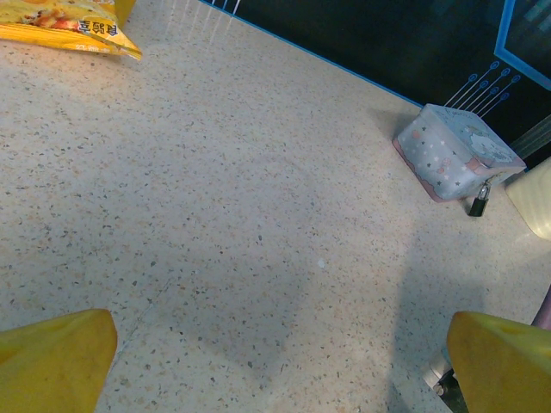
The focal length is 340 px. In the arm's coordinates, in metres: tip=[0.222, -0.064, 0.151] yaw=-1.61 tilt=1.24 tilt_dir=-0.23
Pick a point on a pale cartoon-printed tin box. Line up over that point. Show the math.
Pale cartoon-printed tin box: pixel (455, 160)
Where the gripper would land: (160, 410)
Offset right in the image ~ 0.309 m
Offset up in the image ~ 0.314 m
Image right, in the arm's axes = (cos(yaw), sin(yaw)) = (cos(-1.61), sin(-1.61)) = (-0.039, -0.999)
Image up, in the arm's axes = (-sin(yaw), cos(yaw)) = (0.999, -0.039)
Move = offset right * image right + offset up * image up = 0.309 * (-0.039, -0.999) + 0.314 * (0.999, -0.039) = (0.302, -0.321) m
Target = tip + move = (0.222, -0.064) + (0.302, -0.321) = (0.524, -0.385) m
Length of the move = sqrt(0.302**2 + (-0.321)**2) = 0.441 m
Lined up already (within 0.02 m)? 0.441 >= 0.02, so no
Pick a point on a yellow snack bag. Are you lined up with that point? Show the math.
Yellow snack bag: pixel (65, 21)
Where the gripper would land: (160, 410)
Offset right in the image ~ -0.159 m
Offset up in the image ~ 0.274 m
Image right, in the arm's axes = (cos(yaw), sin(yaw)) = (cos(-1.61), sin(-1.61)) = (-0.039, -0.999)
Image up, in the arm's axes = (-sin(yaw), cos(yaw)) = (0.999, -0.039)
Move = offset right * image right + offset up * image up = -0.159 * (-0.039, -0.999) + 0.274 * (0.999, -0.039) = (0.280, 0.148) m
Target = tip + move = (0.222, -0.064) + (0.280, 0.148) = (0.502, 0.084) m
Length of the move = sqrt(0.280**2 + 0.148**2) = 0.317 m
Lined up (within 0.02 m)? 0.317 >= 0.02, so no
